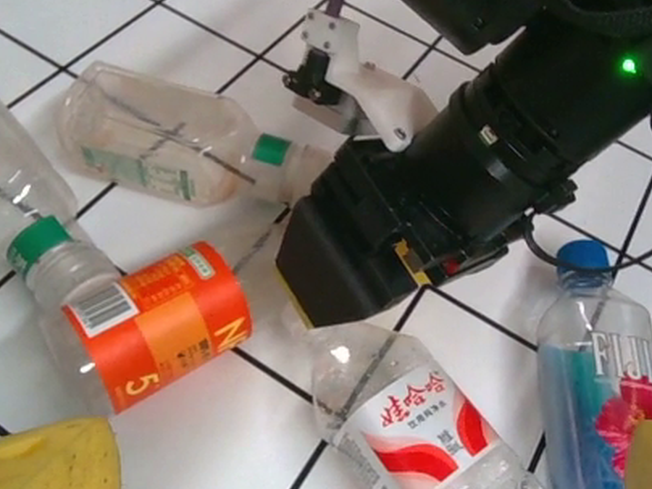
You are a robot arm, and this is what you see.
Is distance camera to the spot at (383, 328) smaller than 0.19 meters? Nope
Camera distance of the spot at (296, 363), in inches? 14.1 inches or so.
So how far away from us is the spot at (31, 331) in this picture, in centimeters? 35.6 centimeters or so.
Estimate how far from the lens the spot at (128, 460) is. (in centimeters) The camera is 32.4 centimeters from the spot at (128, 460).
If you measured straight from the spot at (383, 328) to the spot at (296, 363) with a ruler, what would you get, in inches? Estimated: 2.1 inches.
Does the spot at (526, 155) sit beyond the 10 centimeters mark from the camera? Yep
